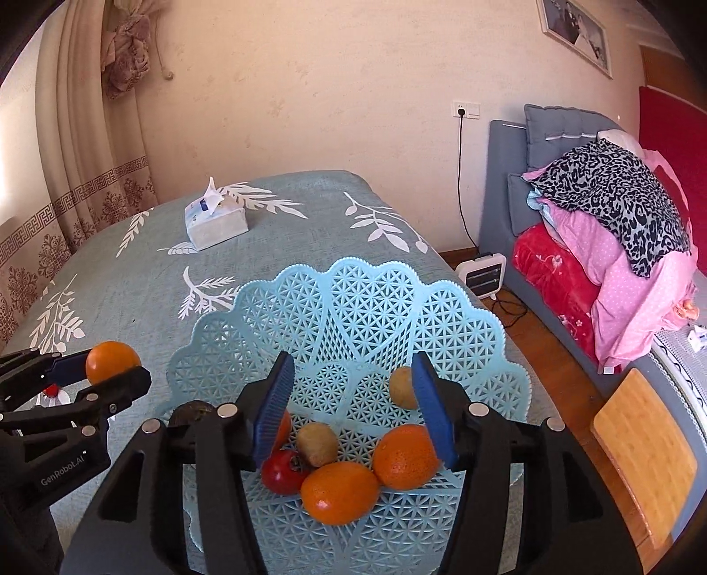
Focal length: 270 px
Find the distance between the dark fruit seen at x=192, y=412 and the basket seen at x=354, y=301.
0.142 metres
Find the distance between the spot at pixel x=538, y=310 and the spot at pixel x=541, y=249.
0.306 metres
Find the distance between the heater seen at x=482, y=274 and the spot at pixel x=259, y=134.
1.211 metres
